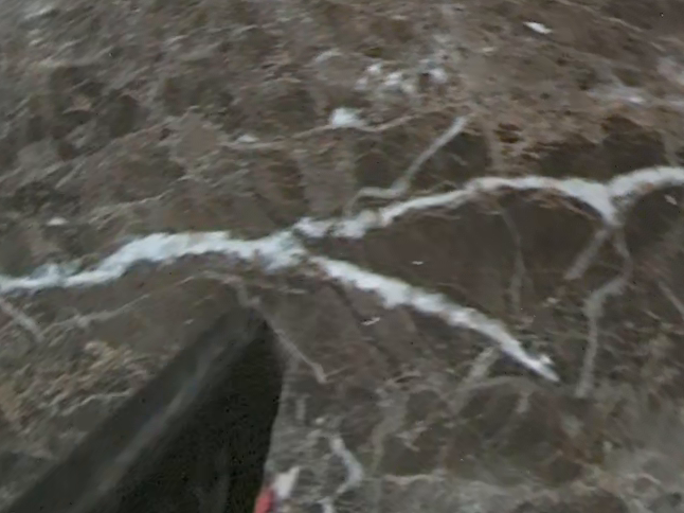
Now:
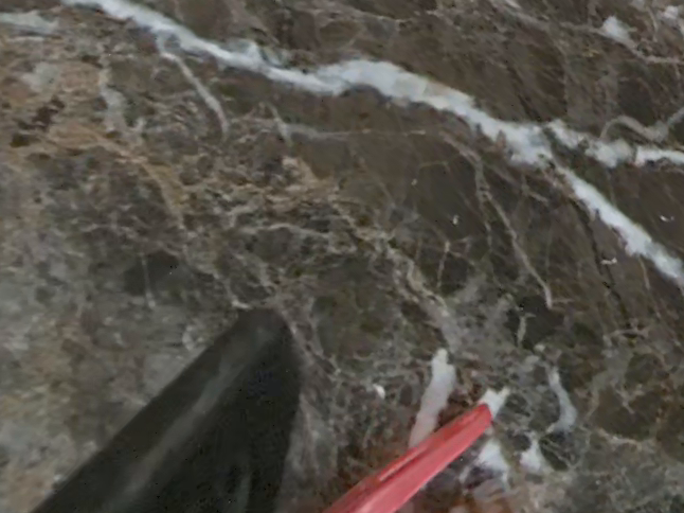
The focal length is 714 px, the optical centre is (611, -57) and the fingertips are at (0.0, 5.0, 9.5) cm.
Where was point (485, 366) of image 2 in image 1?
[273, 454]
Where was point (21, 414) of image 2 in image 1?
out of view
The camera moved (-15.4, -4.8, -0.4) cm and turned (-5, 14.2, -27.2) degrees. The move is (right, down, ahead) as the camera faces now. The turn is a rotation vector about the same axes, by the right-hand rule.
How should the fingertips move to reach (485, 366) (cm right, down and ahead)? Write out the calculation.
Same point in image 1: (273, 454)
Lens distortion: small
Without the rotation = (273, 454) rotated by (5, -14.2, 27.2) degrees = (-178, 179)
Shift in x = -178 - 485 = -663 px
Pixels from centre = -178 - 611 = -789 px
Depth = (focal length * move right - pixels from centre * move ahead) / shift = (714 * (-15.4) - (-789) * (-0.4)) / (-663) = (-10995.6 - 315.6) / (-663) = -11311.2 / (-663) = 17.1 cm
Right of the camera ≈ -3.0 cm
Down from the camera ≈ 9.5 cm
Offset = (right, down, depth) - fingertips = (-3.0, 9.5, 17.1) - (0.0, 5.0, 9.5) = (-3.0, 4.5, 7.6) cm
Would the fingertips close on that exact spot? no
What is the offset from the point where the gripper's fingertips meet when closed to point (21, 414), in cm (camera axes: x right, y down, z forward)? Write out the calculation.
Same point in image 1: out of view, so can't triangulate
Depth ≈ 14.3 cm
Right of the camera ≈ -11.9 cm
Down from the camera ≈ 8.9 cm
Offset = (right, down, depth) - fingertips = (-11.9, 8.9, 14.3) - (0.0, 5.0, 9.5) = (-11.9, 3.9, 4.8) cm
Would the fingertips close on that exact spot? no
